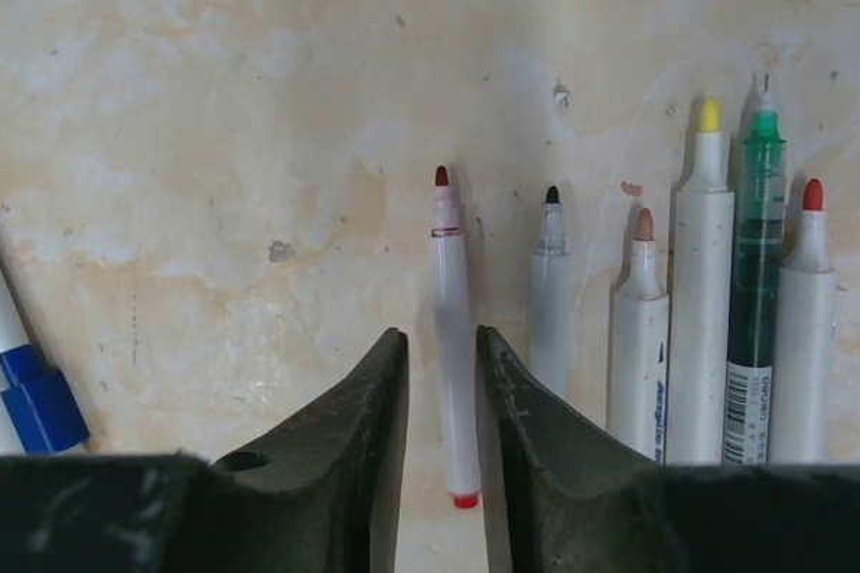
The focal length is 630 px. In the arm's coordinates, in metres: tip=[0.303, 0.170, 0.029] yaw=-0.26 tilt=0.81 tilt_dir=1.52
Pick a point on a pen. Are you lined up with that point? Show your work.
Pen: at (452, 312)
Where the gripper would land, going straight down: (451, 335)
Offset right in the image ≈ 0.000 m
Offset up in the image ≈ 0.006 m
Image right, in the arm's axes = (cos(yaw), sin(yaw)) = (cos(-0.26), sin(-0.26)) = (0.966, -0.257)
Image up, in the arm's axes = (-sin(yaw), cos(yaw)) = (0.257, 0.966)
Move = offset right × image right + offset up × image up = 0.000 × (0.966, -0.257) + 0.006 × (0.257, 0.966) = (0.002, 0.006) m
New position = tip + move = (0.303, 0.170) + (0.002, 0.006) = (0.305, 0.176) m
Distance to move = √(0.002² + 0.006²) = 0.006 m
Lined up (within 0.02 m)? 0.006 < 0.02, so yes
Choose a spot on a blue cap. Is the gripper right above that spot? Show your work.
Blue cap: at (48, 420)
Where the gripper would land, going straight down: (451, 335)
Offset right in the image ≈ -0.120 m
Offset up in the image ≈ -0.031 m
Image right, in the arm's axes = (cos(yaw), sin(yaw)) = (cos(-0.26), sin(-0.26)) = (0.966, -0.257)
Image up, in the arm's axes = (-sin(yaw), cos(yaw)) = (0.257, 0.966)
Move = offset right × image right + offset up × image up = -0.120 × (0.966, -0.257) + (-0.031) × (0.257, 0.966) = (-0.124, 0.001) m
New position = tip + move = (0.303, 0.170) + (-0.124, 0.001) = (0.179, 0.171) m
Distance to move = √((-0.124)² + 0.001²) = 0.124 m
Lined up (within 0.02 m)? 0.124 ≥ 0.02, so no
